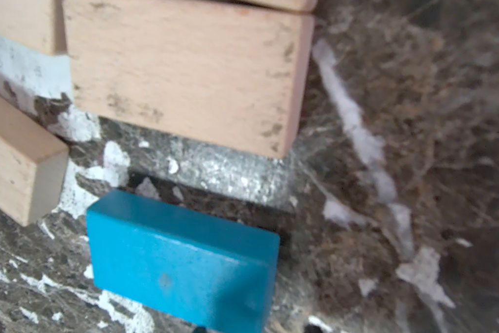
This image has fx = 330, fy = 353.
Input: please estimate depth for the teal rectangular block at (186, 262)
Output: 9.7 centimetres
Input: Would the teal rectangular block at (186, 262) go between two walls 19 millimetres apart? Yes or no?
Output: no
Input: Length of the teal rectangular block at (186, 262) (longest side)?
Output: 6.1 centimetres
